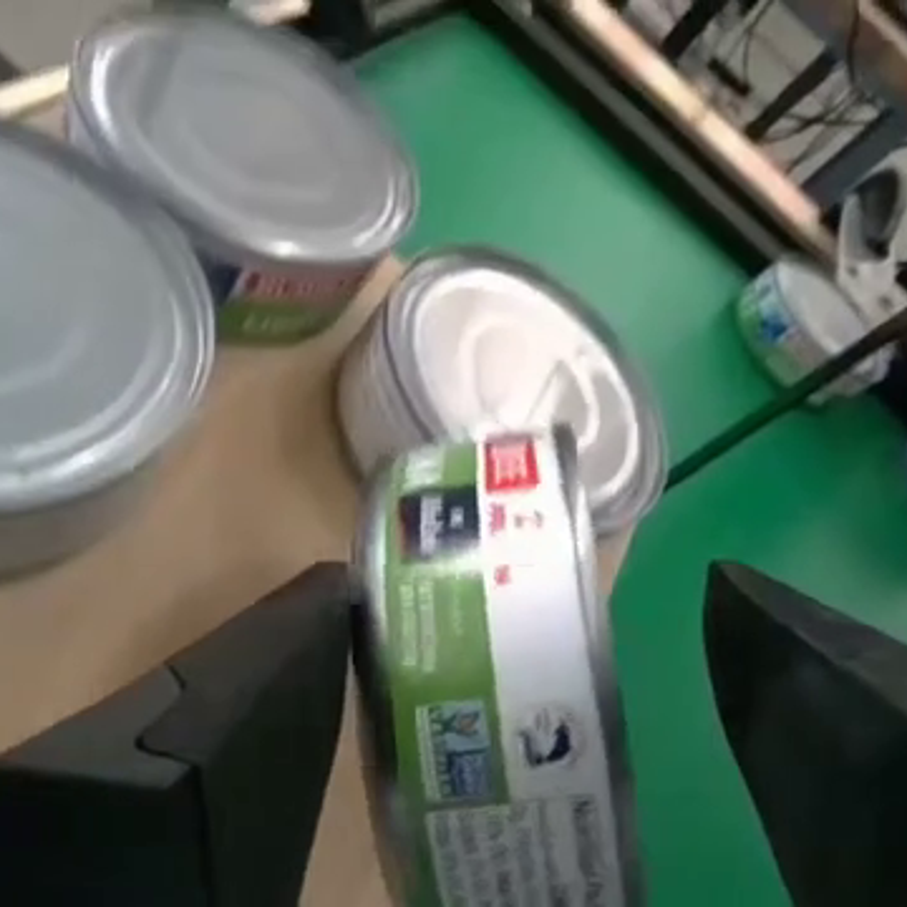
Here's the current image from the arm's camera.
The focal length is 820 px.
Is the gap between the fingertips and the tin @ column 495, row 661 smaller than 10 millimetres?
No
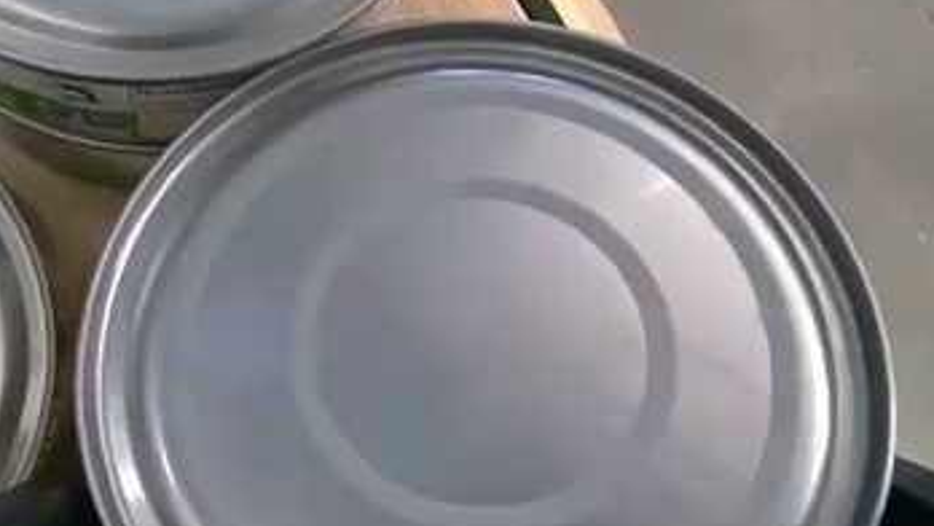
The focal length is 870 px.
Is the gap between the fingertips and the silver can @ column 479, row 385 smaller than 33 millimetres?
Yes
